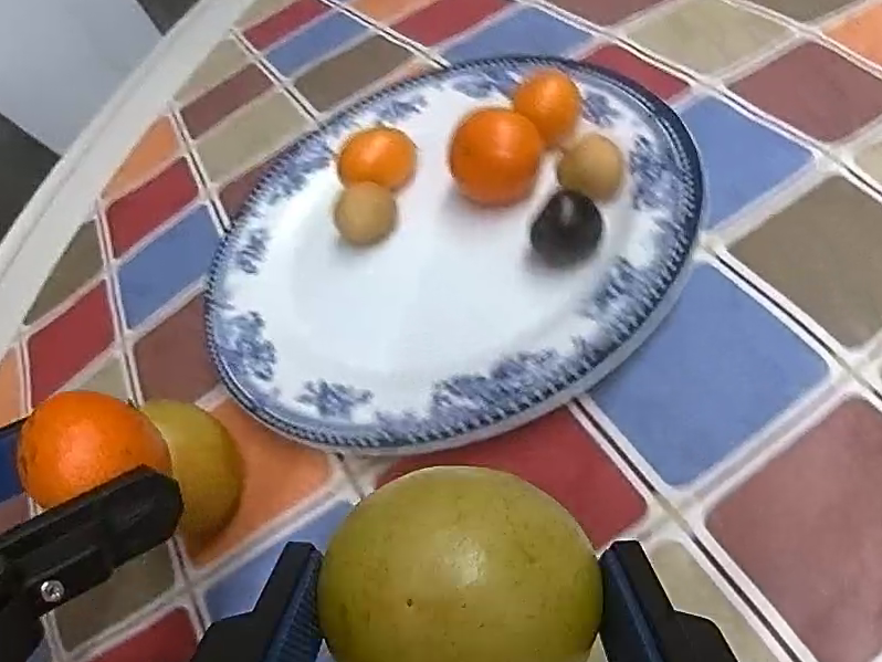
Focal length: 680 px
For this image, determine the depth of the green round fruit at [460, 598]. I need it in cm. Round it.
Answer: 9 cm
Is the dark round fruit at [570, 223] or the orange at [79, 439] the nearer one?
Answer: The orange
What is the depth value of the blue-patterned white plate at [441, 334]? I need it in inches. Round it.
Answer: 10 in
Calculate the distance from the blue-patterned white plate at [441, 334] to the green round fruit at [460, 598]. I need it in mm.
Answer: 163 mm
